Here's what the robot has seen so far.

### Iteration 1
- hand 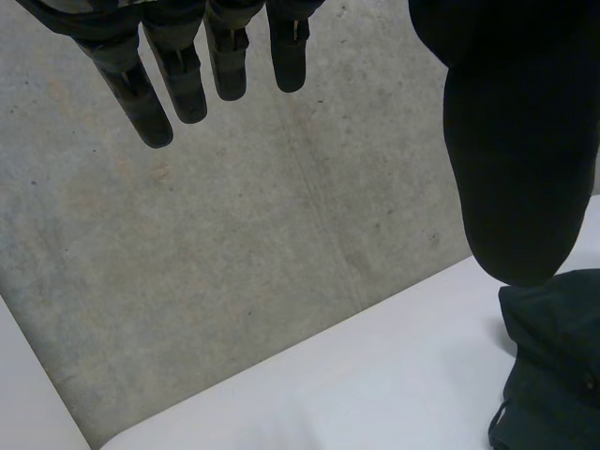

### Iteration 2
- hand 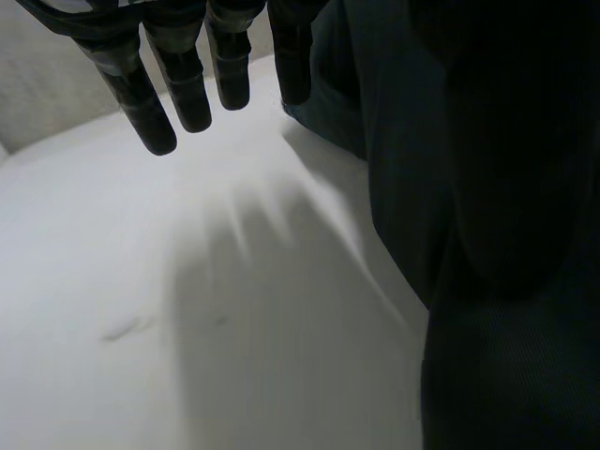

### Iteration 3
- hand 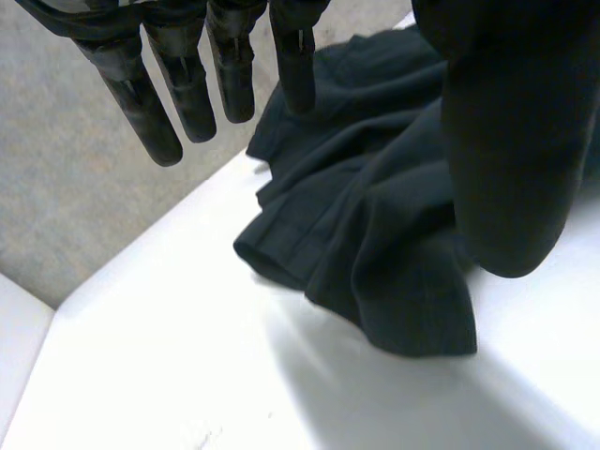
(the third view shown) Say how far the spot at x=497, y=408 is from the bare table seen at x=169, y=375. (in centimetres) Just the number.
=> 26.0
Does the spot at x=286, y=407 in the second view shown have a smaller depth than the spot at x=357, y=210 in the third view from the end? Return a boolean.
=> true
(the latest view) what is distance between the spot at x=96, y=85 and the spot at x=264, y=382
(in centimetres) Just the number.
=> 62.2
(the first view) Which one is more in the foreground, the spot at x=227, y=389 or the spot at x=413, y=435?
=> spot at x=413, y=435
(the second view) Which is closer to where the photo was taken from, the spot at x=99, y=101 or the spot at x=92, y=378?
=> spot at x=92, y=378
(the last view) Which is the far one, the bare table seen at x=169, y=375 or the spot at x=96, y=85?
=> spot at x=96, y=85
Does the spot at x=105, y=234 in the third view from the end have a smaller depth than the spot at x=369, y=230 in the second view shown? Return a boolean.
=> false
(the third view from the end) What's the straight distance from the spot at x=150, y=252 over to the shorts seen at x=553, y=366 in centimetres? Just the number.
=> 61.7
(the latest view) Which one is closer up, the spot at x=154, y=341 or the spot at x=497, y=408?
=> spot at x=497, y=408
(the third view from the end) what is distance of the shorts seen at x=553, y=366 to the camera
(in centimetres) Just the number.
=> 38.6
